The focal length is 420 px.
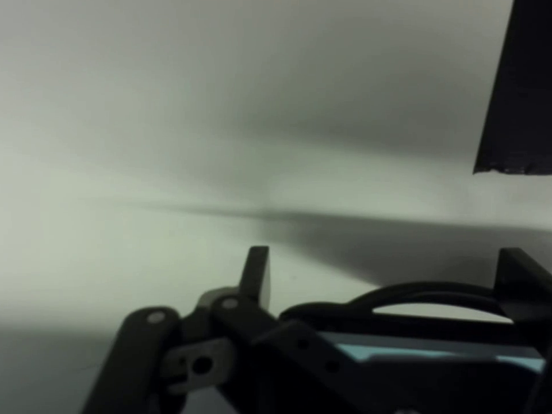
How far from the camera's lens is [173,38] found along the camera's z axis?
144mm

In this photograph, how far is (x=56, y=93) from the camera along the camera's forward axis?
0.156m

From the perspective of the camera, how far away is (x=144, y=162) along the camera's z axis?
166mm

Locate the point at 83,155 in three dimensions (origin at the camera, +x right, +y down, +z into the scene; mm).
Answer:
(-74, -20, 167)

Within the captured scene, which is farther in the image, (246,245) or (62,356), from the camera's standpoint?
(62,356)

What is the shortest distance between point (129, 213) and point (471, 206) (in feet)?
0.455

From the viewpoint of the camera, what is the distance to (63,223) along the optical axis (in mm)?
182

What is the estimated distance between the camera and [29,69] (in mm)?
153

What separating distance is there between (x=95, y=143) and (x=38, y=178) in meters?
0.030

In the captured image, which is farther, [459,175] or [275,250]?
[275,250]

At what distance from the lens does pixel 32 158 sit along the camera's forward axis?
169 millimetres

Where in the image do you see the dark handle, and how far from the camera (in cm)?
(428,291), 17.9 cm

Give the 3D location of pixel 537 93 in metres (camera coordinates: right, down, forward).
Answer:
(0.090, -0.039, 0.141)

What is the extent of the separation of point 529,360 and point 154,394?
0.121 m

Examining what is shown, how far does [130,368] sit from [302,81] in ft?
0.340

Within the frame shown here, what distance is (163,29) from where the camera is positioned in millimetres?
143

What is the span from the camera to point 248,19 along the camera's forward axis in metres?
0.139
